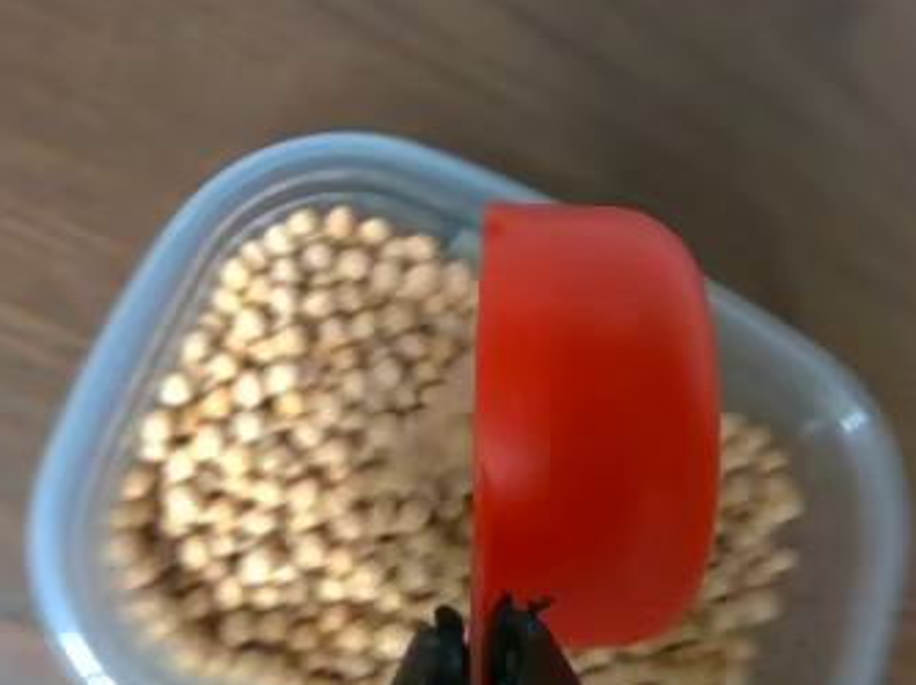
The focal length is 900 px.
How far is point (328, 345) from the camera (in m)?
0.175
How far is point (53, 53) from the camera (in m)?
0.223
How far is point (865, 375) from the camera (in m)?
0.277
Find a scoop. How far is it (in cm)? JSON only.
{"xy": [592, 342], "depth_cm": 10.5}
